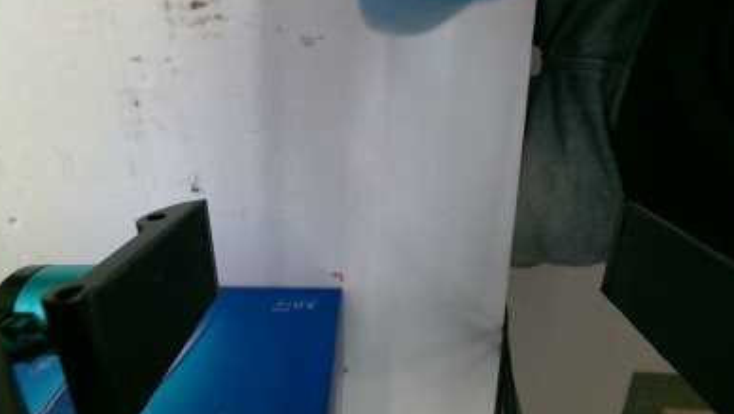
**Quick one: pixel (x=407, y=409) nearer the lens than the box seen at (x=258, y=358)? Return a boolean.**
false

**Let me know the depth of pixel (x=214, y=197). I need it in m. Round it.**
approx. 0.33 m

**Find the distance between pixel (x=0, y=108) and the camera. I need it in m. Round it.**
approx. 0.31 m

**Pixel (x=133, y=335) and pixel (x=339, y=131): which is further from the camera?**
pixel (x=339, y=131)

